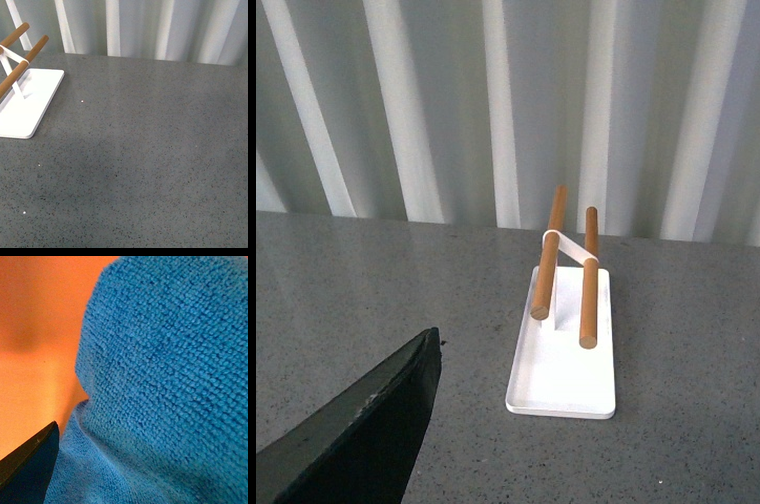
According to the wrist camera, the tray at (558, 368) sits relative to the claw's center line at 262 mm down.
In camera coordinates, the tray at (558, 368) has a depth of 455 mm.
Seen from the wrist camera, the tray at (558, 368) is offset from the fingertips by 20 mm left.
